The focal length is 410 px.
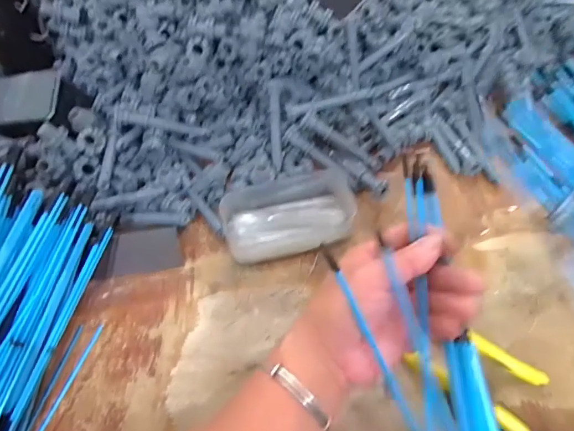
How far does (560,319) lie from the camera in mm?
337

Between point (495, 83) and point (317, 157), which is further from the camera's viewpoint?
point (495, 83)

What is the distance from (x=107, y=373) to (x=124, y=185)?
0.168 metres

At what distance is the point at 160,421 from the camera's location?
0.302 metres

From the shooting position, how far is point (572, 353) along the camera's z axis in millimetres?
322

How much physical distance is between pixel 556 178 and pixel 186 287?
383 millimetres

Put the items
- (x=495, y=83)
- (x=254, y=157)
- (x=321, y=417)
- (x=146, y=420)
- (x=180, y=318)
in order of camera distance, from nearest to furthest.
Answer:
1. (x=321, y=417)
2. (x=146, y=420)
3. (x=180, y=318)
4. (x=254, y=157)
5. (x=495, y=83)

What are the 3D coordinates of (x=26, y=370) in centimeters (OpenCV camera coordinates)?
(-18.4, 10.9, 28.9)

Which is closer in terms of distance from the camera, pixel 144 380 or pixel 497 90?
pixel 144 380

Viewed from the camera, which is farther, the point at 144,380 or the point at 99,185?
the point at 99,185

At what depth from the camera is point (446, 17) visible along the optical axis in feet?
1.710

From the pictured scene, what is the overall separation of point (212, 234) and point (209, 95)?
0.147 metres

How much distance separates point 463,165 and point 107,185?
1.182ft

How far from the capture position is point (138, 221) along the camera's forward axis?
388 mm

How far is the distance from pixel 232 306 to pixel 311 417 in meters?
0.131

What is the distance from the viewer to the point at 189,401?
0.308m

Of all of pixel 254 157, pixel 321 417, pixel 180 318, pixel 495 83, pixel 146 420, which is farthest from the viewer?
pixel 495 83

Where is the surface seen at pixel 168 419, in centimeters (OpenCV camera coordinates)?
(-8.7, 15.1, 30.3)

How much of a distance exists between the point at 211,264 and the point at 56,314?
5.06 inches

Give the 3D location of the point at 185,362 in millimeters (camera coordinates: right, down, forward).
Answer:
(-81, 116, 326)

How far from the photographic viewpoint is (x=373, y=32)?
0.470m

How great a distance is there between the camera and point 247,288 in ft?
1.203

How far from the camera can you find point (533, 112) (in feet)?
1.505
